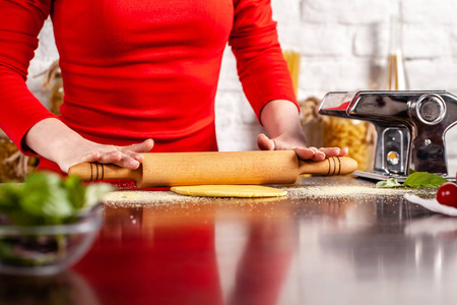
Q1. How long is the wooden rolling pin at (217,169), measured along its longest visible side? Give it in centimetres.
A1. Maybe 43.2 centimeters.

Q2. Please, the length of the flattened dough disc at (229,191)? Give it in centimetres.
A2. Probably 16.4 centimeters.

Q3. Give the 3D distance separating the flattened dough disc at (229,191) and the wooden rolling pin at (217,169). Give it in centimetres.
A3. Just about 9.5 centimeters.

